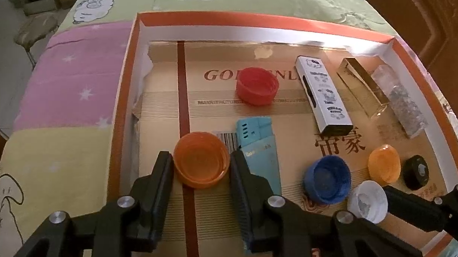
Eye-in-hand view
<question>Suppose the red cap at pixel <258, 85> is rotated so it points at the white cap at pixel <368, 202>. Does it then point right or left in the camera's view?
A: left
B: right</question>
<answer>B</answer>
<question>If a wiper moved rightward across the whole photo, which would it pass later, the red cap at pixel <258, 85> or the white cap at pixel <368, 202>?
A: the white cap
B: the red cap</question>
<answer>A</answer>
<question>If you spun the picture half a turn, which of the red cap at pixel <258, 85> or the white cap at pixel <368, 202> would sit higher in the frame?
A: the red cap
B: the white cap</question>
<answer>B</answer>
